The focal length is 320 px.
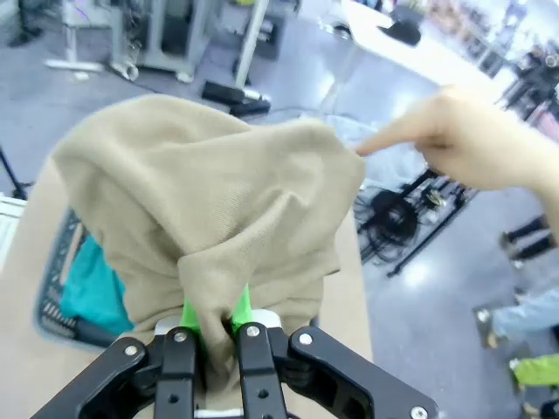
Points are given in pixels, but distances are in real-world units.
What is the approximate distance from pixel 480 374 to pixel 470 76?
1.761 m

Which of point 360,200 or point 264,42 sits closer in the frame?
point 360,200

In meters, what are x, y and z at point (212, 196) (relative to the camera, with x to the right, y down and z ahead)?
(-0.023, -0.006, 0.106)

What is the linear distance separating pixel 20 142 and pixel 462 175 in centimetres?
194.4

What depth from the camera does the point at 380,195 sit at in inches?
73.30

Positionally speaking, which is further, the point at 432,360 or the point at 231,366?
the point at 432,360

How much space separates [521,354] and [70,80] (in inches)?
140.67

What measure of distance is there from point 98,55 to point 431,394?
116.20 inches

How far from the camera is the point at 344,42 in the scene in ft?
10.462

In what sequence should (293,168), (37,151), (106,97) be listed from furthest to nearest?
(106,97)
(37,151)
(293,168)

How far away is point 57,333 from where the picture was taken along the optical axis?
0.276 meters

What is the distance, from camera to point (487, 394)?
4.460ft

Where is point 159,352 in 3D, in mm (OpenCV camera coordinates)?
(-40, 45, 93)

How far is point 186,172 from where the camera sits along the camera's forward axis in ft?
0.343

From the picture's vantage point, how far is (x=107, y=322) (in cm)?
31.9

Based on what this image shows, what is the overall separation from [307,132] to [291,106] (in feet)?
6.888

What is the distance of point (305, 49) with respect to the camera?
270.2 cm

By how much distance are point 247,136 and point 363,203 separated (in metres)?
1.775

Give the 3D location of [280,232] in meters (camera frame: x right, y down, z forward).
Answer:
(0.001, 0.007, 0.125)

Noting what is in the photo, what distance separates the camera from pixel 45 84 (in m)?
1.545

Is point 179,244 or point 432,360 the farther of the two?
point 432,360

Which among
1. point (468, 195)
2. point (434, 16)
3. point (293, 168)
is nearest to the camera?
point (293, 168)

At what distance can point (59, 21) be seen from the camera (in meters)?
1.964
